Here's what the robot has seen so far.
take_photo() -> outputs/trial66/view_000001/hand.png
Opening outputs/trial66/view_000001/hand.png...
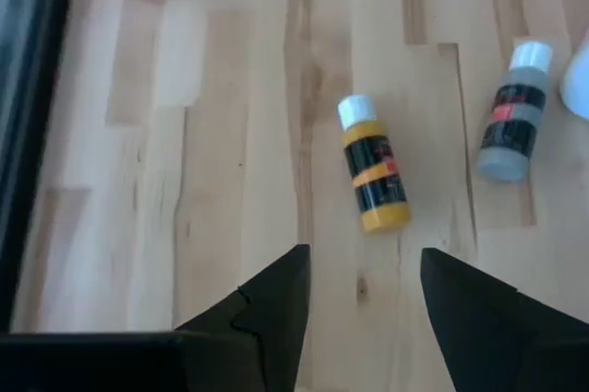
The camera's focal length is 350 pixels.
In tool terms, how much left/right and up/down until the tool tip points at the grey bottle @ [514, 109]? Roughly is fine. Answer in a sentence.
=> Go 4 in right and 1 in up.
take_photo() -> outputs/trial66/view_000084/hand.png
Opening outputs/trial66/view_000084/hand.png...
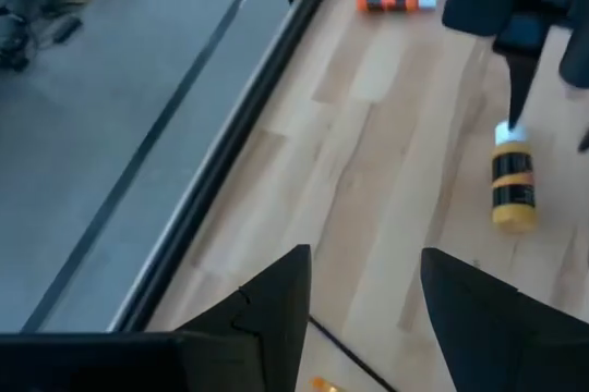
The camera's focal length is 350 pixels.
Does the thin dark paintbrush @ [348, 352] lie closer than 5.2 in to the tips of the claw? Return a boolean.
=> false
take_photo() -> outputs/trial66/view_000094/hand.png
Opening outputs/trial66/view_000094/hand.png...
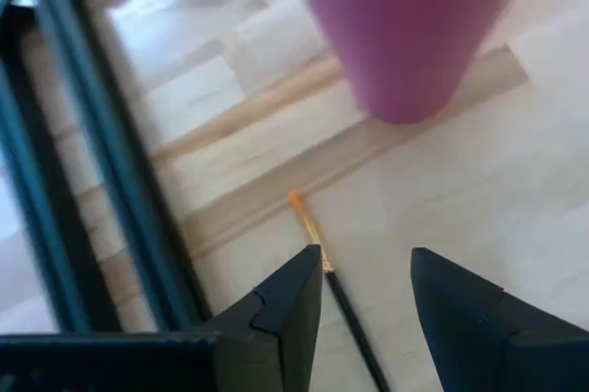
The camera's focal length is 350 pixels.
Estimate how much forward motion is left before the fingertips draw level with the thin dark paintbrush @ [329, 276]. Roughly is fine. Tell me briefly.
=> About 2 in along the axis.
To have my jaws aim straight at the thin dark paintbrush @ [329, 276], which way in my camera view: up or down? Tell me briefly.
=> Down, toward the thin dark paintbrush @ [329, 276].
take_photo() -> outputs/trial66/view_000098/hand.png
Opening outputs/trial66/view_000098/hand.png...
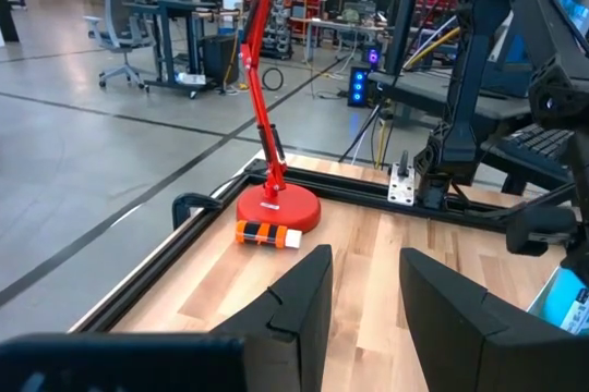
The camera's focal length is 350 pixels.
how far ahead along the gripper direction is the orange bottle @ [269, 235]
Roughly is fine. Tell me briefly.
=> Close to 15 in.
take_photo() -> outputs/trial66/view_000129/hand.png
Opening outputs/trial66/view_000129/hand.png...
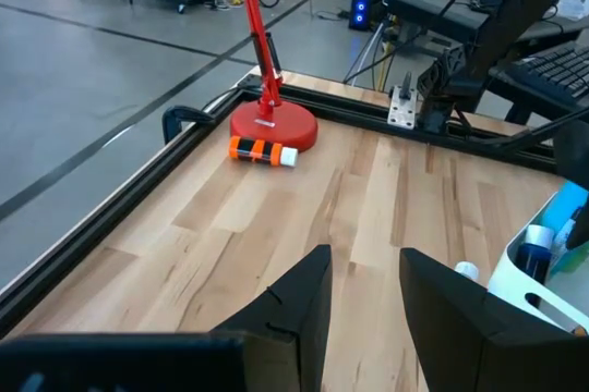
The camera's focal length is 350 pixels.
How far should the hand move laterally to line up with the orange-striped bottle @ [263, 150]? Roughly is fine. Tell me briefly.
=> Maybe 5 in left.
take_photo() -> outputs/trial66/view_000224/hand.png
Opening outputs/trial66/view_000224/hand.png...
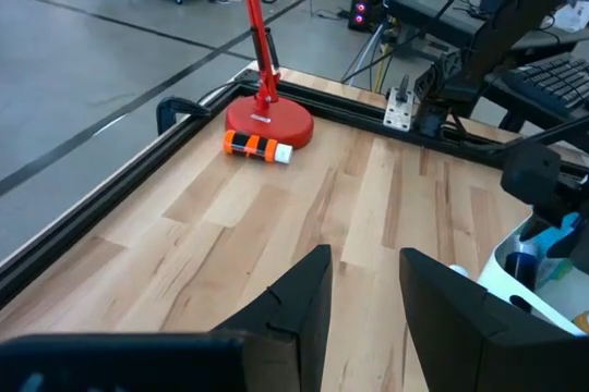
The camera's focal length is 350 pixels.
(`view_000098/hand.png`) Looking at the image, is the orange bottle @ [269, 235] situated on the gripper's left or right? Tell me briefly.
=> Left for the orange bottle @ [269, 235].
